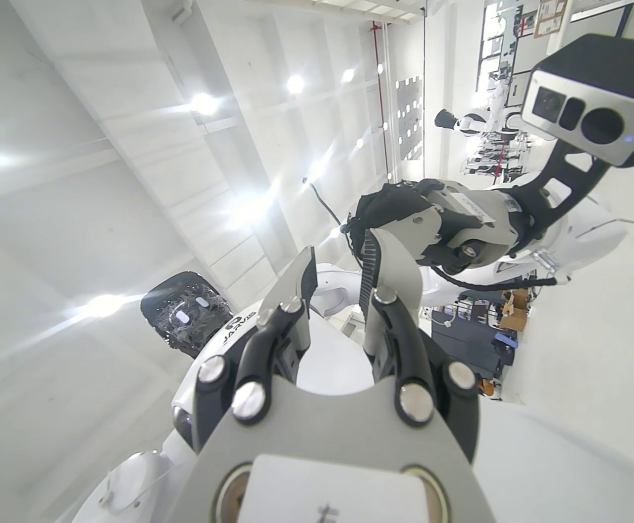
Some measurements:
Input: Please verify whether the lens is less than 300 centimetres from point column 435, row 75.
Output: no
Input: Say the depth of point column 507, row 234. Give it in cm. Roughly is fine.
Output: roughly 16 centimetres
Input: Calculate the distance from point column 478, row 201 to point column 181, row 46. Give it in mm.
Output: roughly 5135 millimetres
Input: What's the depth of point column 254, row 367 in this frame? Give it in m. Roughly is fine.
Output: roughly 0.06 metres
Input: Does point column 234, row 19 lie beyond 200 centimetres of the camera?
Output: yes
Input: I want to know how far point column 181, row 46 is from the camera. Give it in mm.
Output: roughly 3441 millimetres
